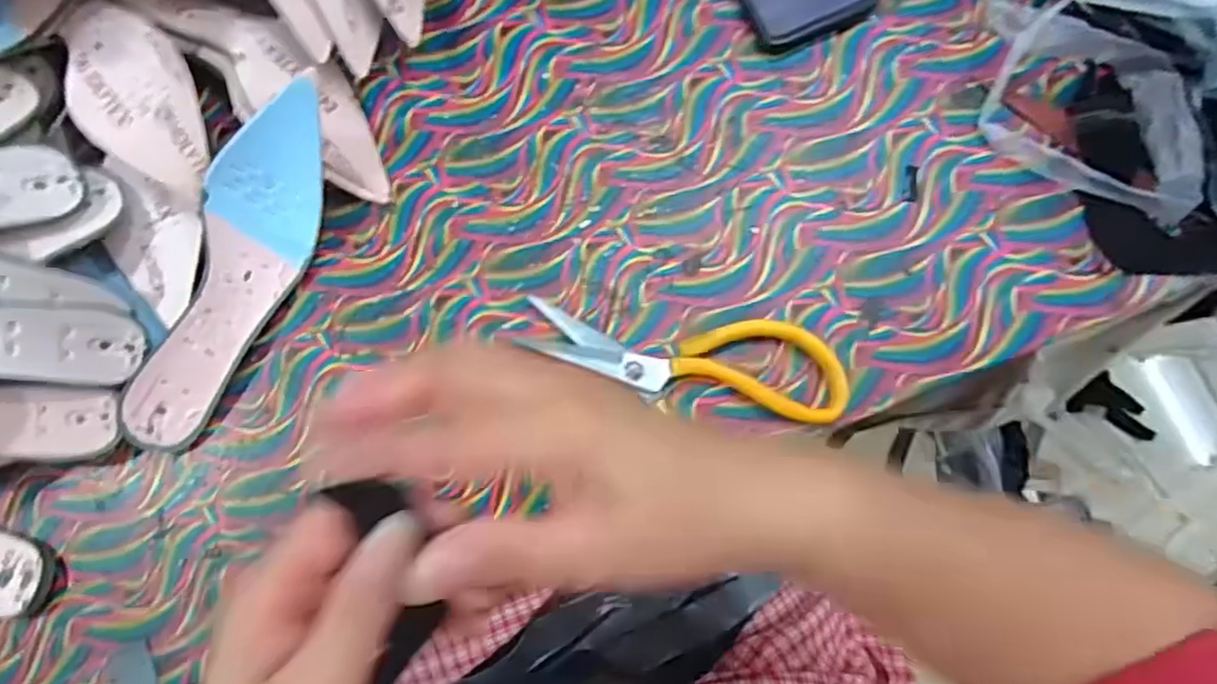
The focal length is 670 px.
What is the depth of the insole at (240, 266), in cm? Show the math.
Endpoints: (312, 80), (170, 452)
True size ≈ 24.2 cm
Apparent size = √((312 − 170)² + (452 − 80)²) = 398 px
Distance = focal length × true size / apparent size = 670 × 24.2 / 398 = 40.7 cm
